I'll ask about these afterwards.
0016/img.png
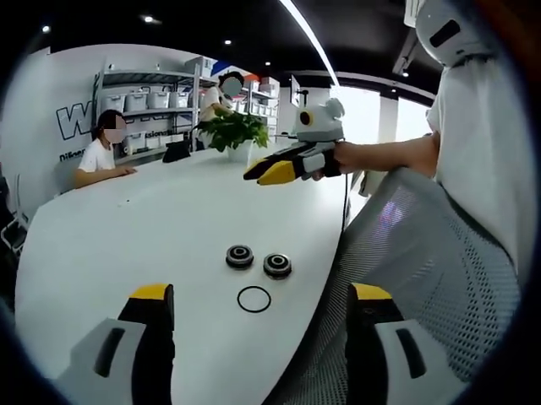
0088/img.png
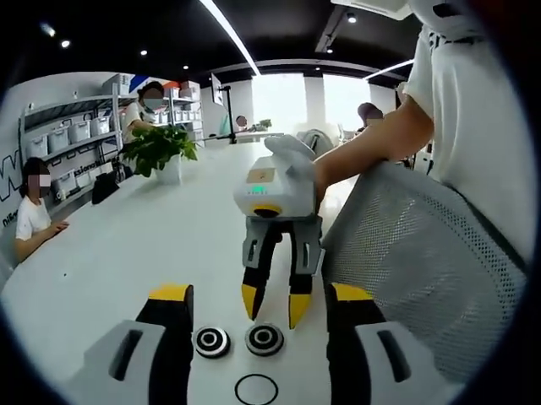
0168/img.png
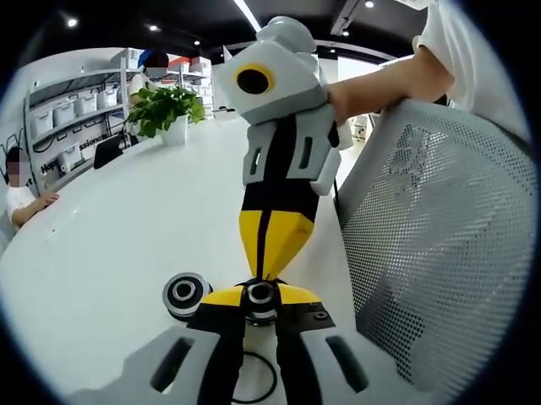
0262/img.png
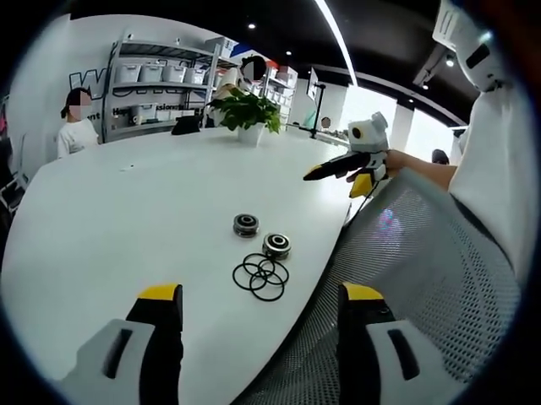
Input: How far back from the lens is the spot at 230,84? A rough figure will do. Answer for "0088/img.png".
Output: 188 inches
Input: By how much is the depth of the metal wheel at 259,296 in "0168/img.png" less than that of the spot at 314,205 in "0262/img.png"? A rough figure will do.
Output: 12 inches
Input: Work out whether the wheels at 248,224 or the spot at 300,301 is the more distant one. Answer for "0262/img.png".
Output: the wheels at 248,224
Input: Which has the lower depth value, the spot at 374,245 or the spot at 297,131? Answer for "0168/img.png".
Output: the spot at 297,131
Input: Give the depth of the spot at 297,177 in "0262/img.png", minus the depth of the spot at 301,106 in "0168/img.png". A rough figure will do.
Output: 18 inches
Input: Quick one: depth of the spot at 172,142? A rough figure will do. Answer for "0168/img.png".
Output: 27 inches
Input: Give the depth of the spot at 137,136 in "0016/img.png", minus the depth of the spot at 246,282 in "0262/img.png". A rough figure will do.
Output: 62 inches
